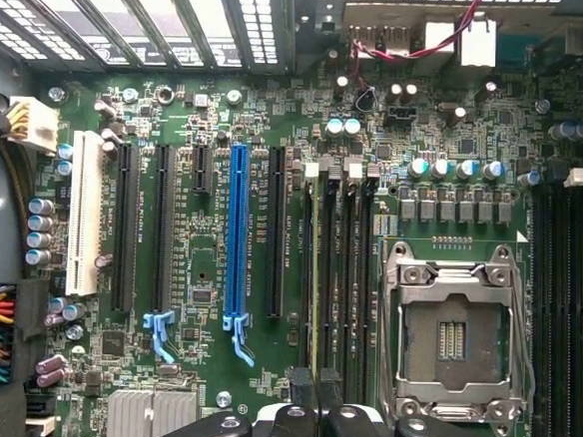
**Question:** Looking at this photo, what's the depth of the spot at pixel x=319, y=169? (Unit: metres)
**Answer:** 0.212

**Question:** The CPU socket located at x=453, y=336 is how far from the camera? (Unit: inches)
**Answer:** 8.2

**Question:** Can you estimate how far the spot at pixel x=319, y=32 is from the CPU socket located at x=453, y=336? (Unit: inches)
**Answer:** 6.9

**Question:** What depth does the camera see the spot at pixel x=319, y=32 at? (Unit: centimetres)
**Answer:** 20.2

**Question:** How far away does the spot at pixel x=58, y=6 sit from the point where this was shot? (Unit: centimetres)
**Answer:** 16.8

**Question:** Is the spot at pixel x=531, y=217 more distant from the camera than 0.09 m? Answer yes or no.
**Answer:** Yes.

